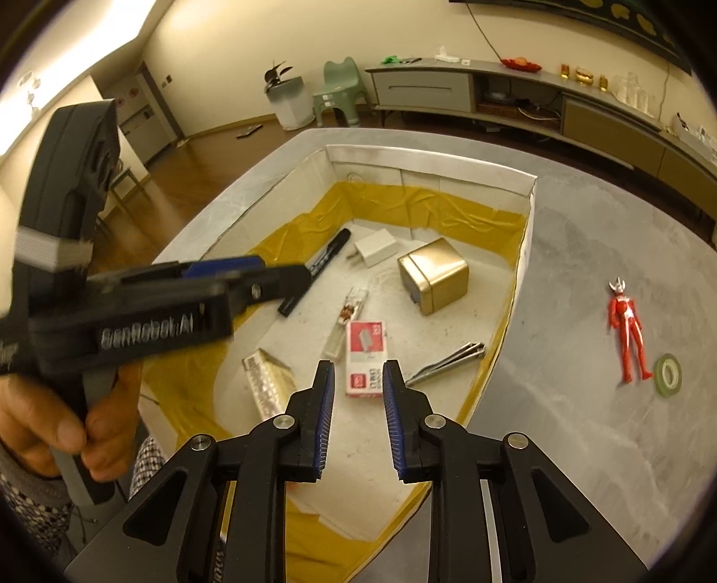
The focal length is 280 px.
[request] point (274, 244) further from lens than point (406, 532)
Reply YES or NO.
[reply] YES
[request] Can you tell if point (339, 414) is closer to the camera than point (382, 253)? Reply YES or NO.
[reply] YES
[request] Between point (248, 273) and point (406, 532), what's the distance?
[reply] approx. 0.217 m
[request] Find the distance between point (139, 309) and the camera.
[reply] approx. 0.065 m
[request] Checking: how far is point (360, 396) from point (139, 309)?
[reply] approx. 0.185 m
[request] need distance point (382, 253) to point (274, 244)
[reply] approx. 0.118 m
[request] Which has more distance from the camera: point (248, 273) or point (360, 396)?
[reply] point (360, 396)
